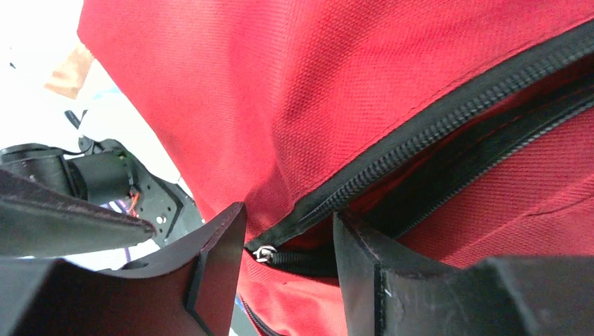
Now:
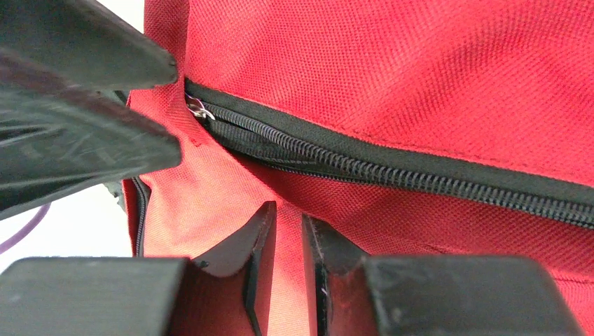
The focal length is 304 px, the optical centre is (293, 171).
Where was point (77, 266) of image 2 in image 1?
on the gripper
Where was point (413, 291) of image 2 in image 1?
on the gripper
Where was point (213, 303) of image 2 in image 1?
on the gripper
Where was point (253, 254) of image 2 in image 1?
on the gripper
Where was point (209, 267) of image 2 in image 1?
on the gripper
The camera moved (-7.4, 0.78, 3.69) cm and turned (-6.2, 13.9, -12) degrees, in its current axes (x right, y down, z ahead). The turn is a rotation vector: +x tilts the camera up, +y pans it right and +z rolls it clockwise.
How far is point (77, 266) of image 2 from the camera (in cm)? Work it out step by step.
Match in image 1: it moves with the camera, so can't triangulate
Depth by eye: about 3.3 cm
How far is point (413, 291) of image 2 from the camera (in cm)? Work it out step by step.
Match in image 1: it moves with the camera, so can't triangulate
Depth by eye: about 3.1 cm
